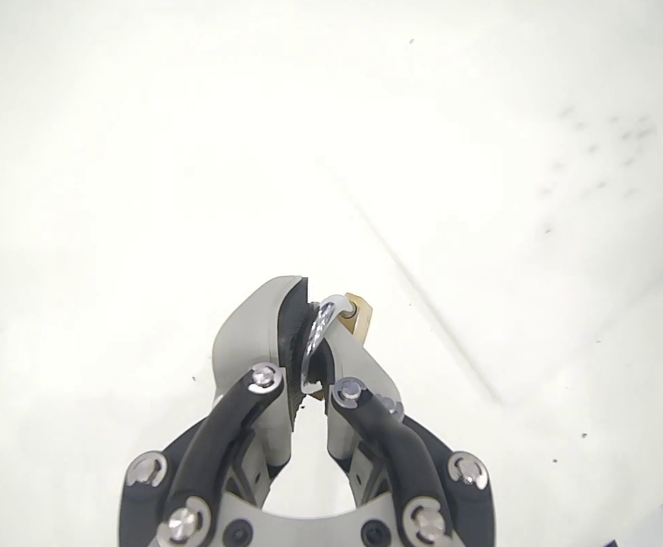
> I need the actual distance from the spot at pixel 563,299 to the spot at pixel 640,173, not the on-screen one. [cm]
10.9cm
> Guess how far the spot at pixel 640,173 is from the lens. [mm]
233mm
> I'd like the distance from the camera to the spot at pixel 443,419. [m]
0.202m
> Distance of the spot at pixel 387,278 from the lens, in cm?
20.6cm
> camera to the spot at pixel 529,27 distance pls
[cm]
23.5cm
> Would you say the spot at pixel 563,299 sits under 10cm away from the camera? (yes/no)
no
